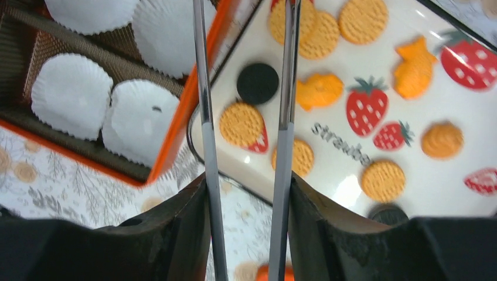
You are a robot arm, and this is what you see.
Describe the white paper liner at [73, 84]'s position with the gripper's fingertips as the reference point: three values x, y, z in cm, camera axes x right, y down, z forward.
(-20.4, -8.6, 14.0)
